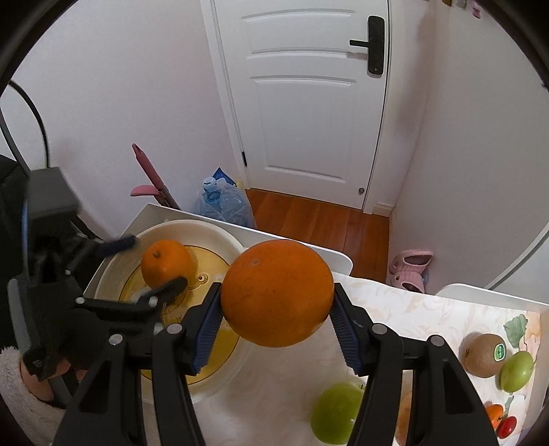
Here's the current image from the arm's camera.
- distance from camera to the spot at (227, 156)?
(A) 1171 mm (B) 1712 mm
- (A)
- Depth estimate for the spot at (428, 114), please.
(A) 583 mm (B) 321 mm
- (A)
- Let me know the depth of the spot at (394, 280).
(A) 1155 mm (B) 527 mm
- (B)
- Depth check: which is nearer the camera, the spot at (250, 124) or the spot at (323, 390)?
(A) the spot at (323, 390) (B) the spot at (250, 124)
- (A)
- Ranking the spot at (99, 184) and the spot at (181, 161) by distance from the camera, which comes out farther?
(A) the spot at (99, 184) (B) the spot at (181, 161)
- (B)
